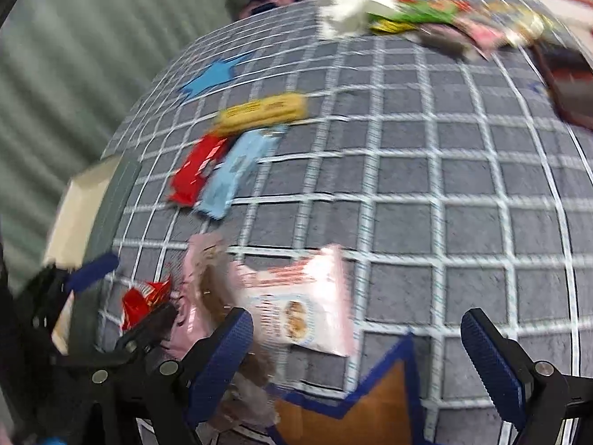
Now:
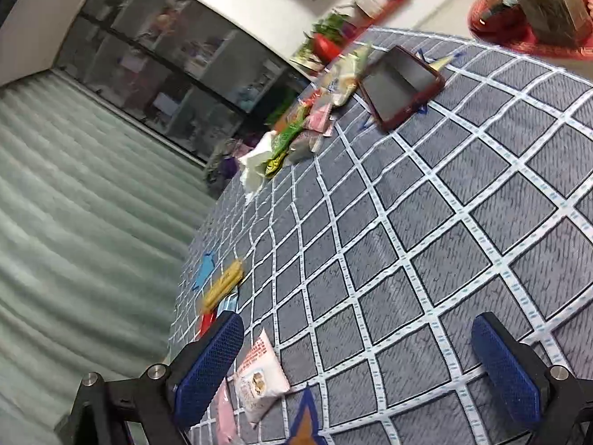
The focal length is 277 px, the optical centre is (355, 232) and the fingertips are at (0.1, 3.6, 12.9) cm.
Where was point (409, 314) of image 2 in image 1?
[560, 314]
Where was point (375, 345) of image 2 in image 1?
[520, 326]
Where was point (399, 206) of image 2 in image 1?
[577, 212]
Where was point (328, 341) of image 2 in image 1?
[463, 292]
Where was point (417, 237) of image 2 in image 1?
[583, 251]
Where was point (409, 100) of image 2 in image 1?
out of view
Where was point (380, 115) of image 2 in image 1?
[558, 98]
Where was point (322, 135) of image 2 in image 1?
[477, 50]
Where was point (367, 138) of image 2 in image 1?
[541, 105]
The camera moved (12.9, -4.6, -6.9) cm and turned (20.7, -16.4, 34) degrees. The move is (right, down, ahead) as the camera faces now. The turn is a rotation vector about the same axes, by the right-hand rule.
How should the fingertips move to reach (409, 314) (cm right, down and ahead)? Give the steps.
Match in image 1: (560, 314)
Lens distortion: too large to triangulate
Depth by eye ≈ 13.9 cm
Right of the camera ≈ 2.8 cm
Down from the camera ≈ 4.3 cm
Offset = (right, down, depth) - fingertips = (2.8, 4.3, 13.9) - (0.1, 3.6, 12.9) = (2.7, 0.7, 1.0) cm
Between the fingers? maybe
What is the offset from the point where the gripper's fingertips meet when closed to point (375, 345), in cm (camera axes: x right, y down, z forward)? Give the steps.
Match in image 1: (520, 326)
Lens distortion: too large to triangulate
Depth by eye ≈ 14.4 cm
Right of the camera ≈ 1.1 cm
Down from the camera ≈ 6.2 cm
Offset = (right, down, depth) - fingertips = (1.1, 6.2, 14.4) - (0.1, 3.6, 12.9) = (1.0, 2.6, 1.5) cm
Between the fingers? no
